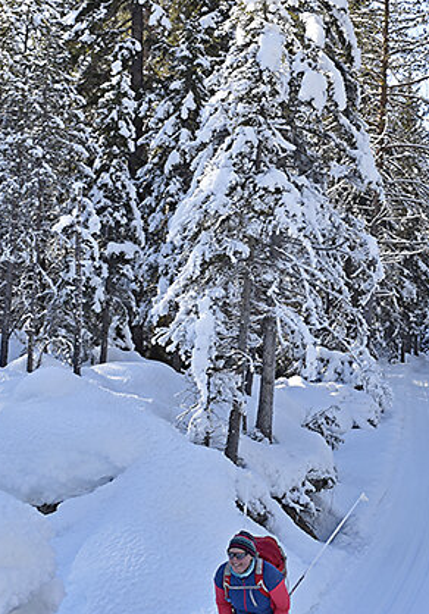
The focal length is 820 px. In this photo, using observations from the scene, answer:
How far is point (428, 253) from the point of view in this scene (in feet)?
74.8

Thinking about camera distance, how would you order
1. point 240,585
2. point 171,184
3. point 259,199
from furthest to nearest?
point 171,184 > point 259,199 > point 240,585

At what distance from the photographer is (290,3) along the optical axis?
13754mm

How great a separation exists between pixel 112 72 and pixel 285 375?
9844 mm

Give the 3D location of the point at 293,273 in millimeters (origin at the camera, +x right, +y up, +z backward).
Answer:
(1357, 576, -13986)

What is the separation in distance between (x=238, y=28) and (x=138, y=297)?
10.8m

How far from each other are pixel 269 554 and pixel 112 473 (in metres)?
5.21

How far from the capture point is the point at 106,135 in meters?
22.5

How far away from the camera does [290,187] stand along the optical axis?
1327cm

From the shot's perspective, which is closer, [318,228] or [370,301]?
[318,228]

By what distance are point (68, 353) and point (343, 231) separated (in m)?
15.8

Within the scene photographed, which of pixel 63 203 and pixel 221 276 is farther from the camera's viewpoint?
pixel 63 203

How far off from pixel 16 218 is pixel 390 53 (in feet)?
37.5

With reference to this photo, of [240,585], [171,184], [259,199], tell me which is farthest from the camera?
[171,184]

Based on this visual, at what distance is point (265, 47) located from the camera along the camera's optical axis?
1302cm

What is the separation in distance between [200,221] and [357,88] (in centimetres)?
451

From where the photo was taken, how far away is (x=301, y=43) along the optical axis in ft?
47.2

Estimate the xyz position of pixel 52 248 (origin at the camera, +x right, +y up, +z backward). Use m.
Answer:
(-4.27, 1.59, -22.55)

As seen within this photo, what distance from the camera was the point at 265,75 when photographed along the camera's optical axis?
44.9 ft

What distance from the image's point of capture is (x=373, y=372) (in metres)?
16.1

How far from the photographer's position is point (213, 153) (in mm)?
14280

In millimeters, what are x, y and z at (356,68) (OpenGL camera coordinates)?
(2771, 4690, -15626)
